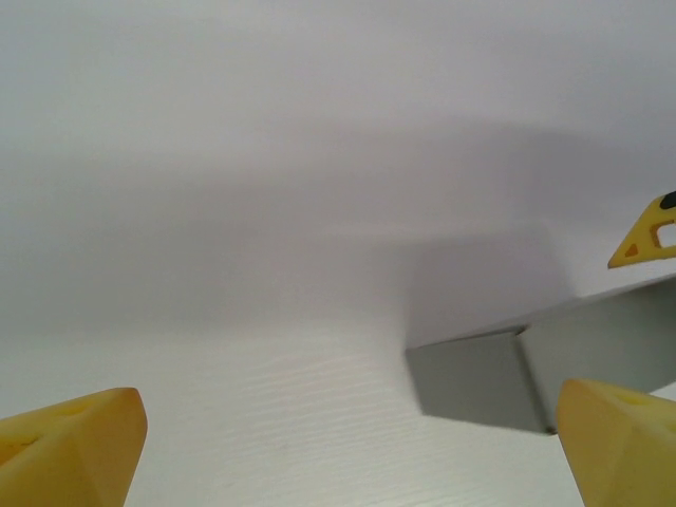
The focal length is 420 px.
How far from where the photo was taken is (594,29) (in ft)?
1.335

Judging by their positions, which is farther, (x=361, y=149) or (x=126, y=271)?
(x=361, y=149)

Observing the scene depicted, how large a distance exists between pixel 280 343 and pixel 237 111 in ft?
0.488

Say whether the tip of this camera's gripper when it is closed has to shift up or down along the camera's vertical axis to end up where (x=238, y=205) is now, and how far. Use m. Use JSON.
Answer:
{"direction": "up", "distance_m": 0.063}

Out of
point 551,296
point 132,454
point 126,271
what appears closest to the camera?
point 132,454

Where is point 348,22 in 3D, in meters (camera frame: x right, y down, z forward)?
(0.010, -0.175, 0.312)

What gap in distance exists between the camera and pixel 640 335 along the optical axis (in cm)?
18.3

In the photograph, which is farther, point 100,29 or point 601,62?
point 601,62

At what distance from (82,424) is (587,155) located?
40.3 cm

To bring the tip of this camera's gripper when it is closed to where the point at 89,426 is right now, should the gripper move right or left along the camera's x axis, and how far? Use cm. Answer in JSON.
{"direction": "left", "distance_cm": 4.8}

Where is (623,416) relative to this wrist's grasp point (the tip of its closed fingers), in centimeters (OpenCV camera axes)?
(4.8, -0.6, -2.2)

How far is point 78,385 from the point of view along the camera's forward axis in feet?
0.657

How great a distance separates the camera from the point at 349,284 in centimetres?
25.7

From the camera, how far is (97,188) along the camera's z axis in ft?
0.744

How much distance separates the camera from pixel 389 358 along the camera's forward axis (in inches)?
9.91

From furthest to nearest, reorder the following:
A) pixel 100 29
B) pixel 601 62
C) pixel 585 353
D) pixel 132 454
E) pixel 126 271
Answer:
pixel 601 62 → pixel 100 29 → pixel 126 271 → pixel 585 353 → pixel 132 454

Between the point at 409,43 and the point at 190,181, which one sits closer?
the point at 190,181

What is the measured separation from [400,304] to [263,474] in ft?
0.409

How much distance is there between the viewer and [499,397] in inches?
6.99

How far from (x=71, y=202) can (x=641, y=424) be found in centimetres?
25.2

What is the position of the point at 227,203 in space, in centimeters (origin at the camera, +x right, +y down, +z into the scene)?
(-6.4, -3.0, 24.7)

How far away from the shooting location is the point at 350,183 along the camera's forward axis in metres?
0.276

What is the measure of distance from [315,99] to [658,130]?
0.345 metres

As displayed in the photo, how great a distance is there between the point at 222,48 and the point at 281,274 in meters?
0.157

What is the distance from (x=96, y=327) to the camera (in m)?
0.209

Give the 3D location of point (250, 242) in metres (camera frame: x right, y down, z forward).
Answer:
(-0.050, -0.007, 0.245)

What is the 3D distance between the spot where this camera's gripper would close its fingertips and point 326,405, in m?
0.149
